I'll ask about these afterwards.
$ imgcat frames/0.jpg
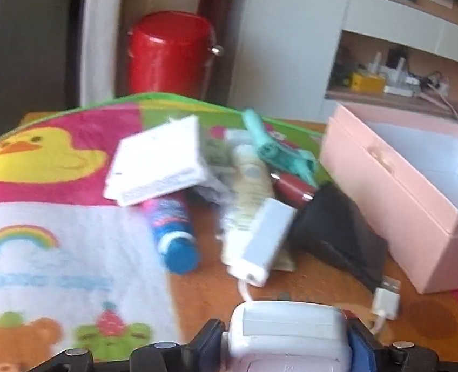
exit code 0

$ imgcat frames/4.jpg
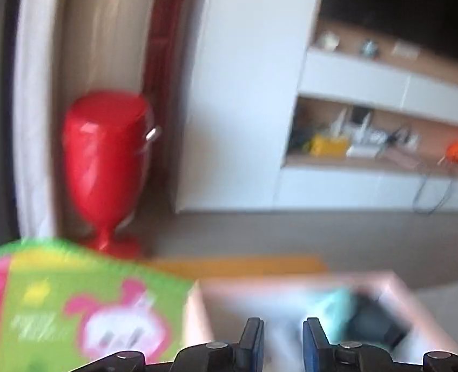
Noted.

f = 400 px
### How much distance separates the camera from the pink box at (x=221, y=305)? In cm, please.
33.3 centimetres

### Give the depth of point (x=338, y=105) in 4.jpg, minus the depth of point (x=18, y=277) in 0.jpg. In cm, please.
189.0 centimetres

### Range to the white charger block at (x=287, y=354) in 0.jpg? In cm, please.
11.1 centimetres

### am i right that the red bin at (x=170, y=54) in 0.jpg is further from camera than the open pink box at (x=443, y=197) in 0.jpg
Yes

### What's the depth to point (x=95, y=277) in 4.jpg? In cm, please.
41.6 centimetres

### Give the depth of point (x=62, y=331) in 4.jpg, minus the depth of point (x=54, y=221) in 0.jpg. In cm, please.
6.9 centimetres

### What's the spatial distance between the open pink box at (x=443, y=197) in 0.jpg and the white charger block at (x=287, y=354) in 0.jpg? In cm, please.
18.3 centimetres

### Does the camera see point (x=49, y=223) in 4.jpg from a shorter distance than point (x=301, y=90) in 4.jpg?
Yes

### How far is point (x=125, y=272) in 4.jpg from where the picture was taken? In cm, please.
43.1 centimetres

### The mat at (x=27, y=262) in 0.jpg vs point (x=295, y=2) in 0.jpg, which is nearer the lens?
The mat at (x=27, y=262) in 0.jpg

